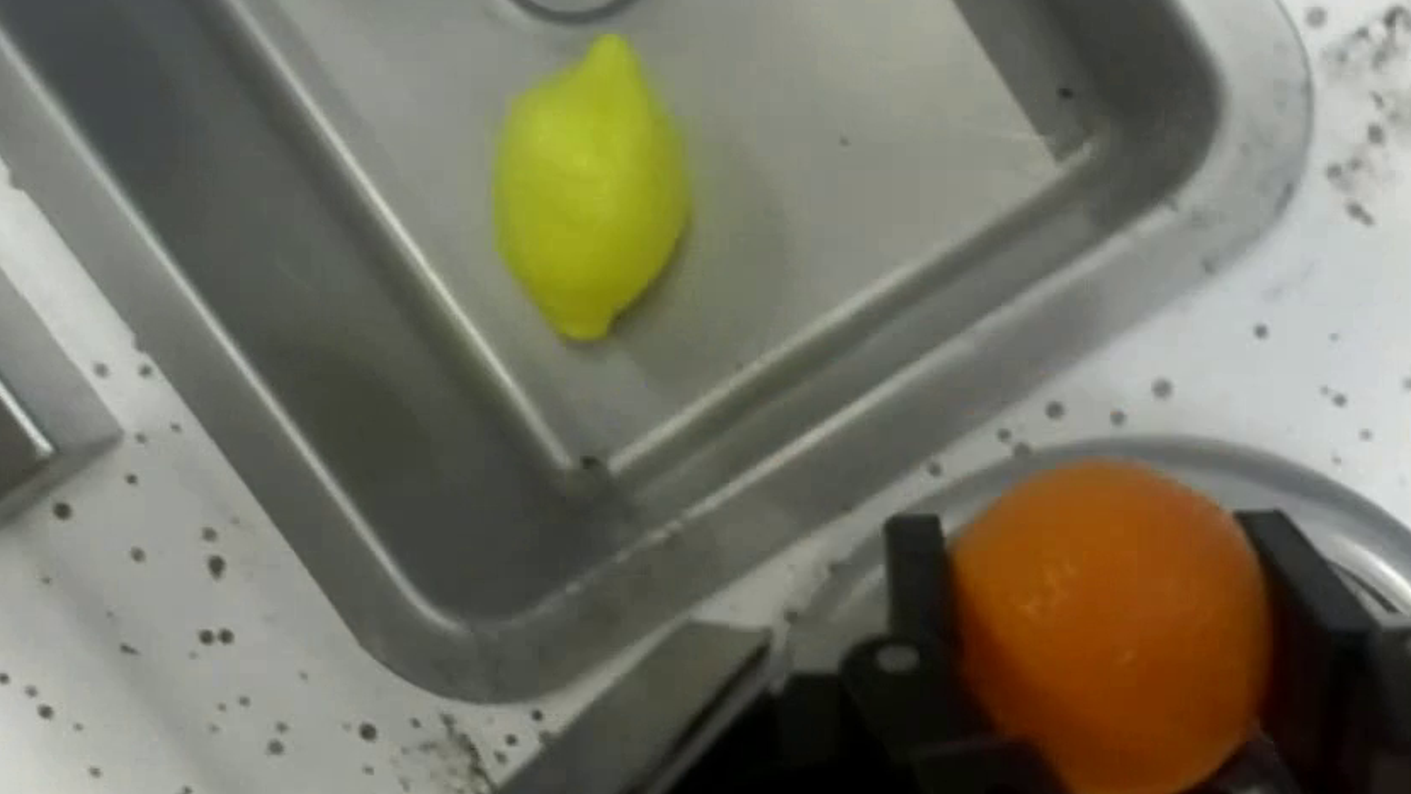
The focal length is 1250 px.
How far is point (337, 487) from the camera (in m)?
0.229
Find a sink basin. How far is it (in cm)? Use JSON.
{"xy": [964, 36], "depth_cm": 25.5}
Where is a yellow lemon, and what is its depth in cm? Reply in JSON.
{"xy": [587, 169], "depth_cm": 23.6}
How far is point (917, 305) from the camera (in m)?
0.252
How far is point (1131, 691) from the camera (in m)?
0.145
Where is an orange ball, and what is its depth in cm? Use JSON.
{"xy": [1107, 572], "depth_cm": 14.9}
